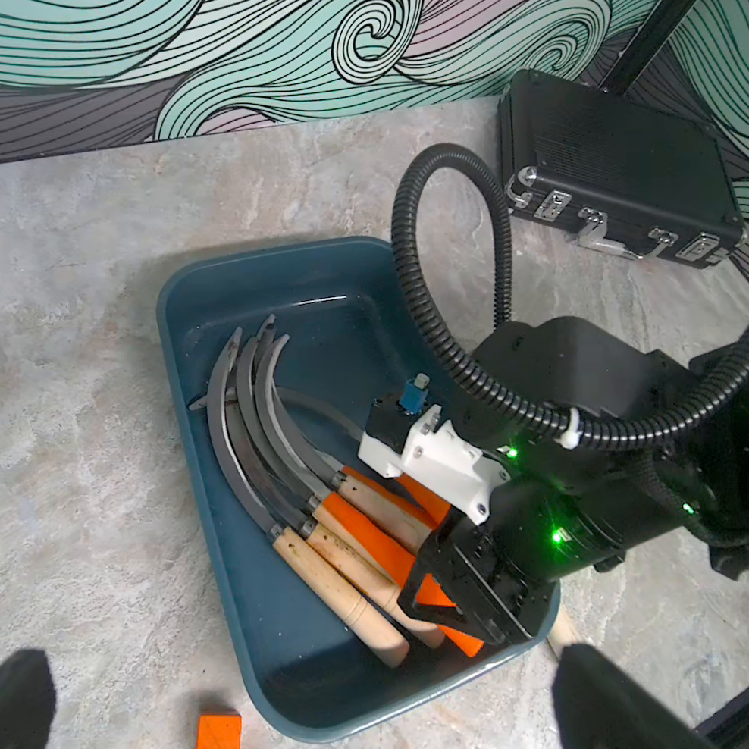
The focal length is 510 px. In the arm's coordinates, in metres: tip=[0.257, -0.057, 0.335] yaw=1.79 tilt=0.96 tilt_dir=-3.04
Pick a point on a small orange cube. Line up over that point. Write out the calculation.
Small orange cube: at (215, 741)
Spot straight below the gripper: (233, 656)
Offset right in the image ≈ -0.006 m
Offset up in the image ≈ -0.047 m
Image right, in the arm's axes = (cos(yaw), sin(yaw)) = (cos(1.79), sin(1.79)) = (-0.217, 0.976)
Image up, in the arm's axes = (-sin(yaw), cos(yaw)) = (-0.976, -0.217)
Move = offset right · image right + offset up · image up = -0.006 · (-0.217, 0.976) + (-0.047) · (-0.976, -0.217) = (0.047, 0.004) m
New position = tip + move = (0.257, -0.057) + (0.047, 0.004) = (0.304, -0.053) m
Length of the move = √(0.047² + 0.004²) = 0.047 m
Lined up before moving (within 0.02 m)? 0.047 ≥ 0.02, so no
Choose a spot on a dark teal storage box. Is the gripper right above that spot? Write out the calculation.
Dark teal storage box: at (206, 509)
Spot straight below the gripper: (233, 656)
Offset right in the image ≈ -0.024 m
Offset up in the image ≈ 0.086 m
Image right, in the arm's axes = (cos(yaw), sin(yaw)) = (cos(1.79), sin(1.79)) = (-0.217, 0.976)
Image up, in the arm's axes = (-sin(yaw), cos(yaw)) = (-0.976, -0.217)
Move = offset right · image right + offset up · image up = -0.024 · (-0.217, 0.976) + 0.086 · (-0.976, -0.217) = (-0.079, -0.042) m
New position = tip + move = (0.257, -0.057) + (-0.079, -0.042) = (0.178, -0.099) m
Length of the move = √((-0.079)² + (-0.042)²) = 0.089 m
Lined up (within 0.02 m)? 0.089 ≥ 0.02, so no
